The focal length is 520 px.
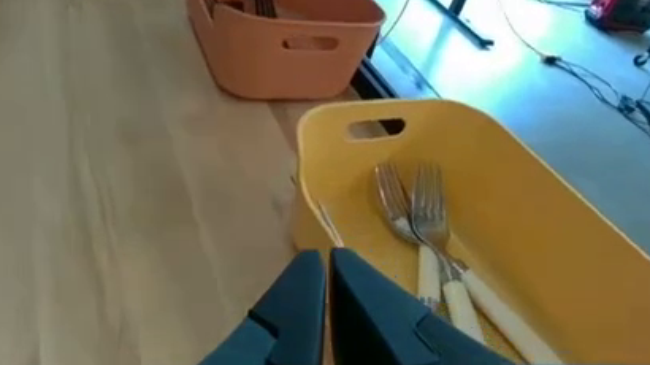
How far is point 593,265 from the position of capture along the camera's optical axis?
29.4 centimetres

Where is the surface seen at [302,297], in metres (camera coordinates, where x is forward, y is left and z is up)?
(0.079, 0.004, -0.018)

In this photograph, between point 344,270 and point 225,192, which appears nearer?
point 344,270

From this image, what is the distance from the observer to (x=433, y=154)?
0.371 m

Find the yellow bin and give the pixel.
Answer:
[584,246]

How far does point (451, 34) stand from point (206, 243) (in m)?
3.106

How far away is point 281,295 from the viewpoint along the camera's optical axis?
7.9cm

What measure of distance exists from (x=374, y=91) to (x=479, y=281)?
0.677 feet

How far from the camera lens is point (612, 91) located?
10.149 ft

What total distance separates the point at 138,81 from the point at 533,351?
0.337 metres

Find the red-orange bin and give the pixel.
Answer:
(276, 16)

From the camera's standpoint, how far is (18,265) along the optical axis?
251 mm

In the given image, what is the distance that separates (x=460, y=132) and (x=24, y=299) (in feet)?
0.933

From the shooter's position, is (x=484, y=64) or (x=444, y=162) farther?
(x=484, y=64)

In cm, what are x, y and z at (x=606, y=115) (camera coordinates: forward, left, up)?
(282.4, -147.1, 35.4)

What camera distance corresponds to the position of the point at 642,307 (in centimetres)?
27.1

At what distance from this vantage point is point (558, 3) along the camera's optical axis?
406.5 cm

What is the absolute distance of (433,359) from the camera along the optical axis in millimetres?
62

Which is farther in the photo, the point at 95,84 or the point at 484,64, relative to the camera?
the point at 484,64
